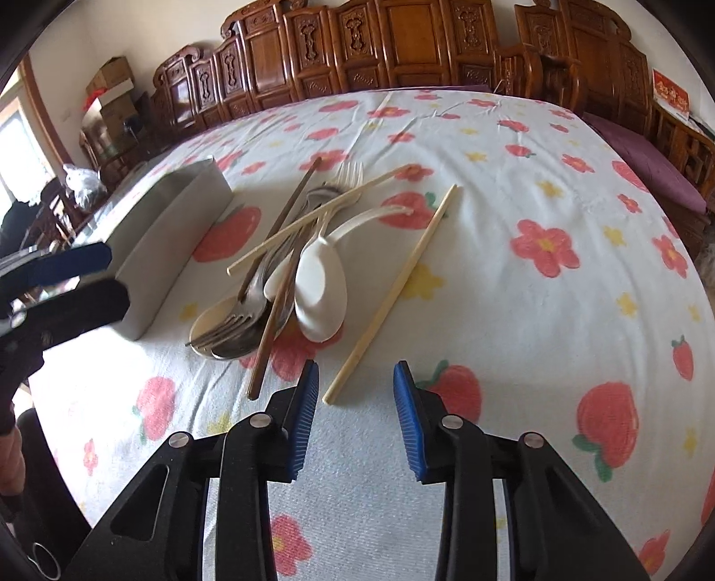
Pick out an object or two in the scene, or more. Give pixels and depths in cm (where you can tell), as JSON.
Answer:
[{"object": "purple cushioned bench", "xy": [644, 152]}, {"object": "empty metal tray", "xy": [174, 233], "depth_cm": 20.7}]

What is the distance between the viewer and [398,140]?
0.932 feet

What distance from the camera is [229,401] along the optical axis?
139mm

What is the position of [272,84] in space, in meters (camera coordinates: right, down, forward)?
(-0.413, -1.071, 1.002)

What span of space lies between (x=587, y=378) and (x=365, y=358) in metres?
0.12

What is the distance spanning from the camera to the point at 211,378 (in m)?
0.15

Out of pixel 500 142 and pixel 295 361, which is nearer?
pixel 295 361

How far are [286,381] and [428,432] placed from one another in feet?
0.29

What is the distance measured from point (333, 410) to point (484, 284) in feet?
0.36

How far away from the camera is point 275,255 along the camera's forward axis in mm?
176

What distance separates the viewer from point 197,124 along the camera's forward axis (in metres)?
1.23

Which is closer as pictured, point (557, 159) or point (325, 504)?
point (325, 504)

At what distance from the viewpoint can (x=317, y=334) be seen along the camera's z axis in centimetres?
13.6

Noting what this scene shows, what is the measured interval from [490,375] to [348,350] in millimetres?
75

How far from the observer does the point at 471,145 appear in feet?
0.84

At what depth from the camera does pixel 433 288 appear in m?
0.16

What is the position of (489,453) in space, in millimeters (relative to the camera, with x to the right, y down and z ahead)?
(36, 41, 60)

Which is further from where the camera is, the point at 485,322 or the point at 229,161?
the point at 229,161
